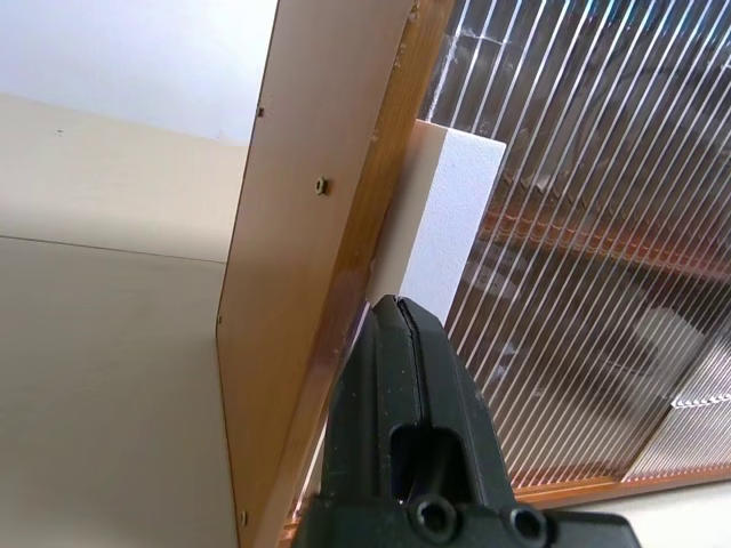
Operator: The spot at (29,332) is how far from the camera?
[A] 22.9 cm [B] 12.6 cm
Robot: [A]
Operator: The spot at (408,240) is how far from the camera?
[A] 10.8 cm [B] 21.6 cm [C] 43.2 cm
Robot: [A]
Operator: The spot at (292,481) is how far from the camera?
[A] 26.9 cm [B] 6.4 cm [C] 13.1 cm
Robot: [C]
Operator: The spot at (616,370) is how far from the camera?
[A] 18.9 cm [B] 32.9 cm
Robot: [A]
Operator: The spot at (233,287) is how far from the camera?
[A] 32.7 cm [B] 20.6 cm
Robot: [B]
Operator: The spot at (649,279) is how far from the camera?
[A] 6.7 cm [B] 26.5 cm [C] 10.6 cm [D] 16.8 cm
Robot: [D]
